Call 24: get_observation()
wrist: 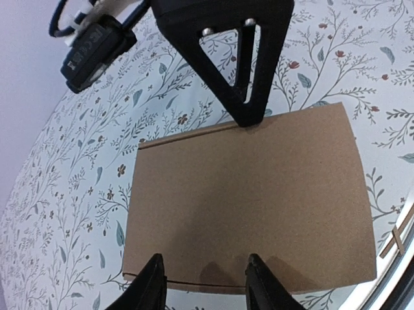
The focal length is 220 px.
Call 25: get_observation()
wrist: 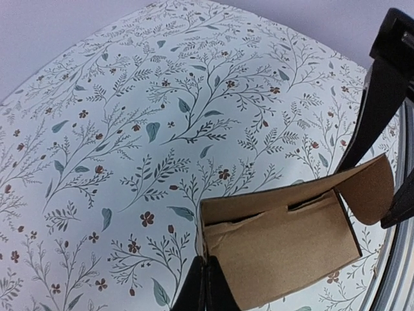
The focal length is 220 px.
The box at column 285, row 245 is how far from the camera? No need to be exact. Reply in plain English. Estimated at 13 centimeters.
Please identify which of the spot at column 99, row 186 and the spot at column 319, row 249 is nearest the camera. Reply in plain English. That's the spot at column 319, row 249.
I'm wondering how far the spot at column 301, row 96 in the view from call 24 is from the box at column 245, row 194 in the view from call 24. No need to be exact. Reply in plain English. I get 13 centimeters.
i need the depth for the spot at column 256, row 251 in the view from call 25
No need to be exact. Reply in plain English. That's 13 centimeters.
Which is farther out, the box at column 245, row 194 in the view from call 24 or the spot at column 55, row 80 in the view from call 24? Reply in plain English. I think the spot at column 55, row 80 in the view from call 24.
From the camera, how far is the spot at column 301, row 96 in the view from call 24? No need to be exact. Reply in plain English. Approximately 20 centimeters.
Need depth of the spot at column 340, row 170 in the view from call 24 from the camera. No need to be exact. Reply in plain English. The spot at column 340, row 170 in the view from call 24 sits about 10 centimeters away.
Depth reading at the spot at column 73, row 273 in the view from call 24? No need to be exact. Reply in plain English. Approximately 24 centimeters.
